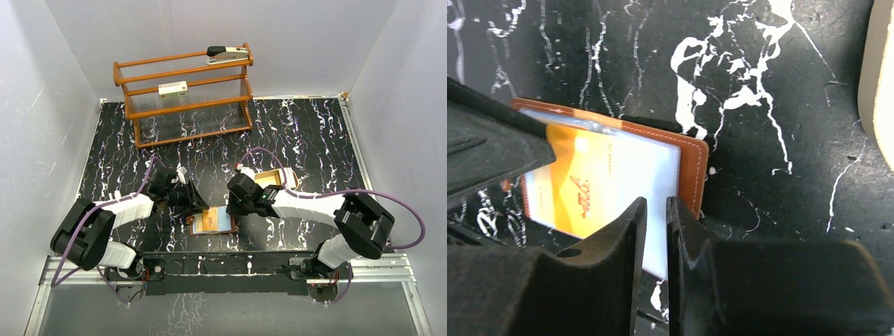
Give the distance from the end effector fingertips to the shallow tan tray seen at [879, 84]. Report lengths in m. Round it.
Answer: 0.11
